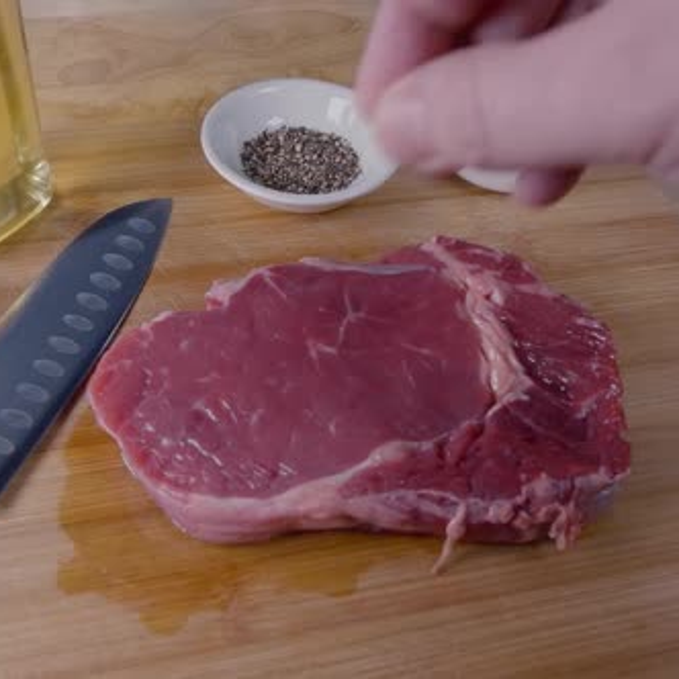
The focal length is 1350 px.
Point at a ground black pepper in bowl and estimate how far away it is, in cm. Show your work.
Position in the image: (301, 160)
Edge pixels: (242, 154), (358, 166)
Apparent size = √((358 - 242)² + (166 - 154)²) = 117 px
Real size ≈ 4.4 cm
Depth = focal length × real size / apparent size = 1350 × 4.4 / 117 = 50.8 cm
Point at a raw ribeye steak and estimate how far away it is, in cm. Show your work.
Position in the image: (373, 401)
Edge pixels: (91, 401), (618, 401)
Apparent size = 618 - 91 = 527 px
Real size ≈ 16.4 cm
Depth = focal length × real size / apparent size = 1350 × 16.4 / 527 = 42.0 cm
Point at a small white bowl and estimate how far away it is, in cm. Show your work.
Position in the image: (291, 113)
Edge pixels: (205, 119), (395, 164)
Apparent size = √((395 - 205)² + (164 - 119)²) = 195 px
Real size ≈ 7.7 cm
Depth = focal length × real size / apparent size = 1350 × 7.7 / 195 = 53.3 cm
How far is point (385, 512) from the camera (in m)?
0.40
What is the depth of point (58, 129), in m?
0.53
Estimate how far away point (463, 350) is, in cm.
43.1
